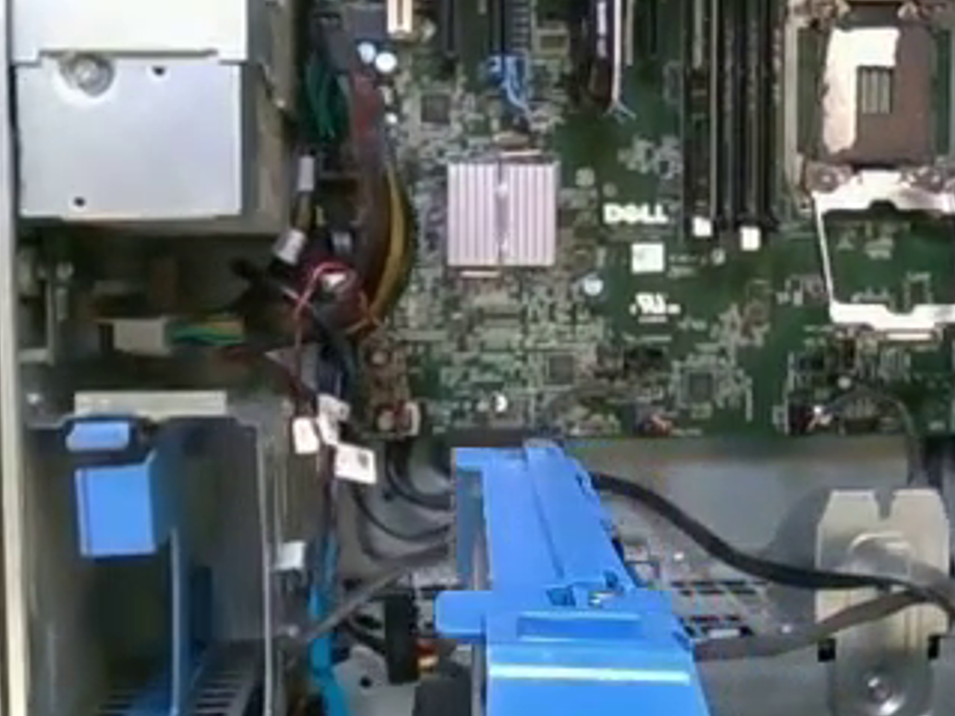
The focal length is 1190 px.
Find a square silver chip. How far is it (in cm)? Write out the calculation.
Location: (499, 201)
Endpoints: (446, 214), (556, 214)
Span in the image = 556 - 446 = 110 px
Physical span ≈ 4.5 cm
Depth = focal length × physical span / span in the image = 1190 × 4.5 / 110 = 48.7 cm
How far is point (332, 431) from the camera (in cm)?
43.8
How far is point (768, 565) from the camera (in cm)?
44.2
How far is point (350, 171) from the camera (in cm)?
45.7
